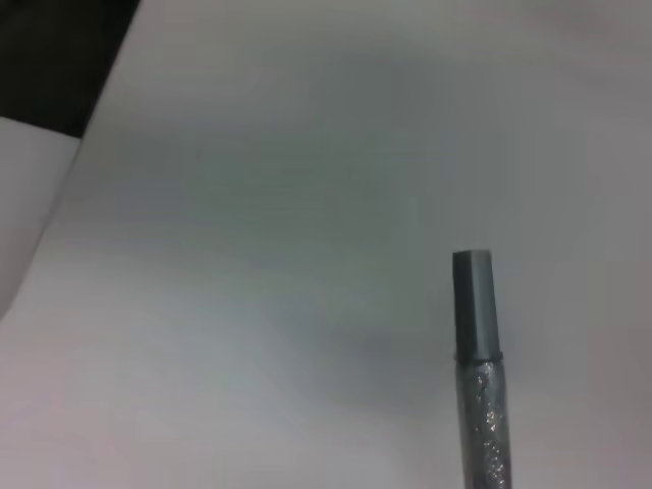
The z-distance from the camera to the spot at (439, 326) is 0.284 m.
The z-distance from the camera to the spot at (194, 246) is 0.269 m.
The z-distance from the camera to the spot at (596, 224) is 0.324 m.
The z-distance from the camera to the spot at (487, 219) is 0.309 m.
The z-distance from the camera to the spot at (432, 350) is 0.279 m.
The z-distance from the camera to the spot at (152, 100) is 0.286 m.
